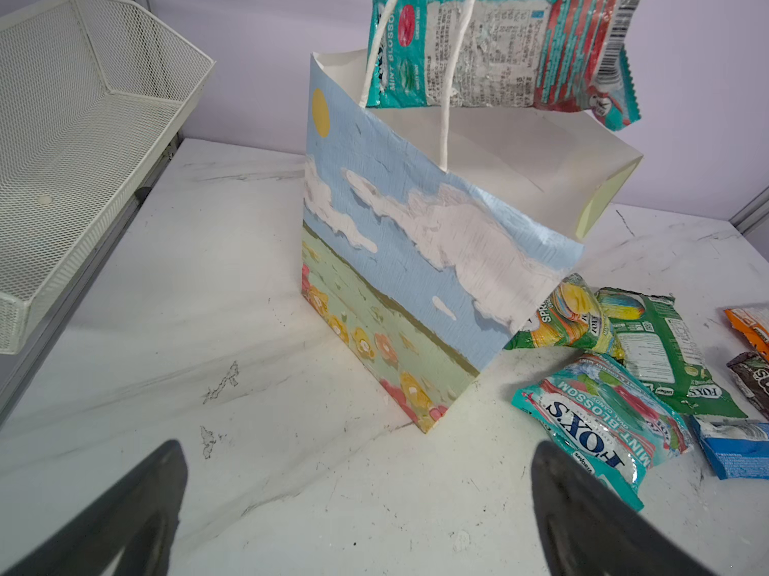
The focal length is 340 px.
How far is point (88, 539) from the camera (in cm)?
6.3
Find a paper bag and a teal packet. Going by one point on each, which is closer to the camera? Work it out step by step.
Paper bag: pixel (436, 254), depth: about 23.4 cm
Teal packet: pixel (600, 413), depth: about 34.7 cm
Depths: 23.4 < 34.7
Closer to the camera: paper bag
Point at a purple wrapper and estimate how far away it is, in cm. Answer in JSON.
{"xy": [763, 394], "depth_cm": 43.2}
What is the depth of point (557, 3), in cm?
15.7
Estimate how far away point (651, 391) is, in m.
0.392
